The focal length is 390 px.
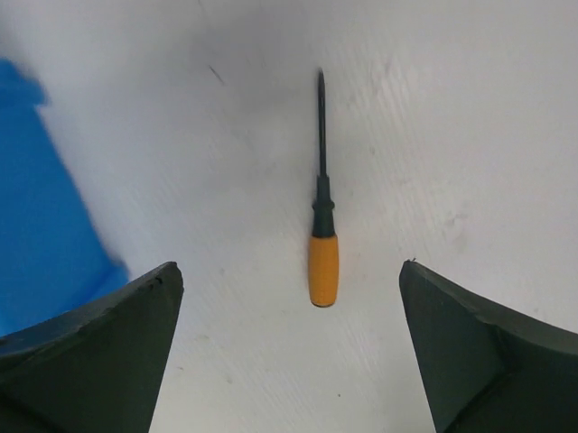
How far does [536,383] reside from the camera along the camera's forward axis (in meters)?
0.063

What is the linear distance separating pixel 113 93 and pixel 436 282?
234 mm

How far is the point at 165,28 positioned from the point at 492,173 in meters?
0.233

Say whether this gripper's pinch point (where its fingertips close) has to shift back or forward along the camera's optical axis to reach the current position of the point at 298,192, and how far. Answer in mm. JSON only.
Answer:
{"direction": "forward", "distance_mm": 125}

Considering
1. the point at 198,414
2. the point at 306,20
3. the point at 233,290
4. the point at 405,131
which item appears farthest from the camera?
the point at 198,414

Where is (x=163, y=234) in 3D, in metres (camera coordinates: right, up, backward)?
(-0.093, -0.014, -0.289)

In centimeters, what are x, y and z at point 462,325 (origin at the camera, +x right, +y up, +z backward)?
(4.1, -2.6, -9.1)

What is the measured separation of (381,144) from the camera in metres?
0.260

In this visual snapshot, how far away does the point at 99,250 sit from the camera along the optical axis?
288 millimetres

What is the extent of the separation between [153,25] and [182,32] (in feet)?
0.060

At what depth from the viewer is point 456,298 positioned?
0.099 meters

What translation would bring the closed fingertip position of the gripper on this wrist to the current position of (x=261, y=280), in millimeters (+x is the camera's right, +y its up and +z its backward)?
(-22, -30, -150)

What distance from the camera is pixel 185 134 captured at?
26.3cm

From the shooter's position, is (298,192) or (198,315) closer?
(298,192)

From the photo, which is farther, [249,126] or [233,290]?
[233,290]

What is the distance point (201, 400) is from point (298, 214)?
0.640ft

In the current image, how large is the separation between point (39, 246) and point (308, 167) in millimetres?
172

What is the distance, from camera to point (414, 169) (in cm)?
26.4

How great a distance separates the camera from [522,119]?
250mm

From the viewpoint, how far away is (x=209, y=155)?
0.875 ft

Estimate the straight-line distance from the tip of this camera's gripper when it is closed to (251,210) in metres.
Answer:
0.135

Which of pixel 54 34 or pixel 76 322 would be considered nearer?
pixel 76 322

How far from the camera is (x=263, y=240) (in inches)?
11.31

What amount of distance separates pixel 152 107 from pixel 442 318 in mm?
225

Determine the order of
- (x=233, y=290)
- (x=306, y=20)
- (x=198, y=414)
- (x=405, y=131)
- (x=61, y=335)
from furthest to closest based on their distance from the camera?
1. (x=198, y=414)
2. (x=233, y=290)
3. (x=405, y=131)
4. (x=306, y=20)
5. (x=61, y=335)

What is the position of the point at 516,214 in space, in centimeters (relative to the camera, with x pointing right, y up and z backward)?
(16.1, 0.2, -27.3)

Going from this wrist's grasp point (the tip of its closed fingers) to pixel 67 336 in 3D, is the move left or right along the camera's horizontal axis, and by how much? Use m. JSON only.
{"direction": "left", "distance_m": 0.045}
